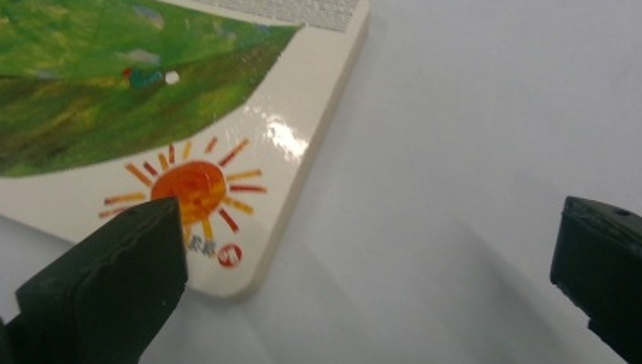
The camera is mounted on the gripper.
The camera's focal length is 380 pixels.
The surface at <547, 214> is how far from the camera? No need to be exact.
Answer:
119 mm
The surface at <371, 338> is how far from the camera? No need to be exact.
Answer:
106 mm
The surface at <292, 0> is how far from the camera? No need to be exact.
Answer:
160 mm
The surface at <613, 340> is how far from the camera? No need to be exact.
Answer:
68 mm
The surface at <163, 333> is how far from the camera? No need to be exact.
Answer:
110 mm
